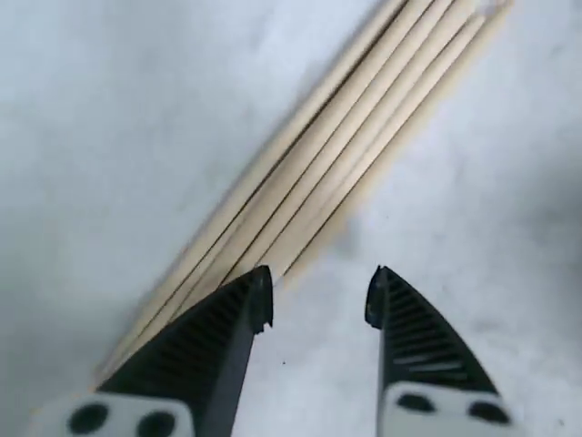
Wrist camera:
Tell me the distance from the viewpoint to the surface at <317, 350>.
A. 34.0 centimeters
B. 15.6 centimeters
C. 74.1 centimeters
B
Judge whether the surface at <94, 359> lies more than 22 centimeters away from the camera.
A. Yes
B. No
B
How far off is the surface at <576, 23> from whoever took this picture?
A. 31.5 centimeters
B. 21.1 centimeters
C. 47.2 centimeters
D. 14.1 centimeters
D
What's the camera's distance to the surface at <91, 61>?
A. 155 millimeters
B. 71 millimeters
A
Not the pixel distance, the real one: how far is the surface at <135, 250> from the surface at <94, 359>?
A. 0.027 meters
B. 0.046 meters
B
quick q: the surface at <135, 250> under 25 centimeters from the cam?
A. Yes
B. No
A
